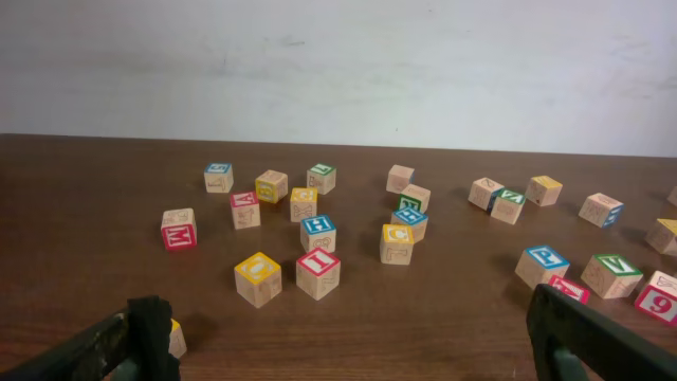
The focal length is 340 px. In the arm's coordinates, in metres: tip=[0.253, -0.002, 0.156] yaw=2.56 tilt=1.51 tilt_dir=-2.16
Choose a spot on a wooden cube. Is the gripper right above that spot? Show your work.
Wooden cube: at (611, 276)
Where the gripper would land: below the picture
Error right in the picture ≈ 0.272 m
Error up in the picture ≈ 0.178 m
Picture right, in the arm's axes = (cos(yaw), sin(yaw)) = (cos(2.56), sin(2.56)) = (-0.836, 0.549)
Picture up, in the arm's axes = (-sin(yaw), cos(yaw)) = (-0.549, -0.836)
Move = error right · picture right + error up · picture up = 0.272 · (-0.836, 0.549) + 0.178 · (-0.549, -0.836) = (-0.325, 0.001) m
Target = tip + move = (0.253, -0.002) + (-0.325, 0.001) = (-0.072, -0.001) m
Length of the move = √((-0.325)² + 0.001²) = 0.325 m
Lined up (within 0.02 m)? 0.325 ≥ 0.02, so no
